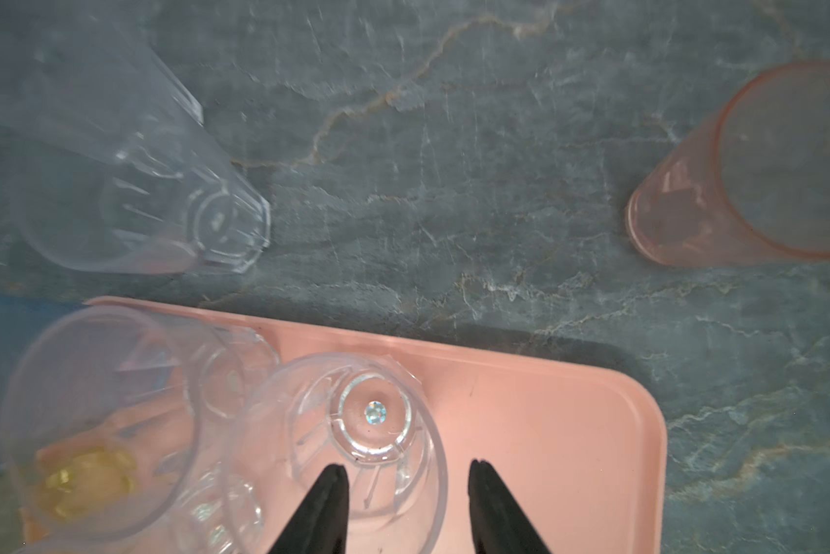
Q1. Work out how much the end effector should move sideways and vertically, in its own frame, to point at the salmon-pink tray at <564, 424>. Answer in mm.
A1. 97 mm to the right, 68 mm down.

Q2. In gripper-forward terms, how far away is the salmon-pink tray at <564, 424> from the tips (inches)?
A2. 3.1 in forward.

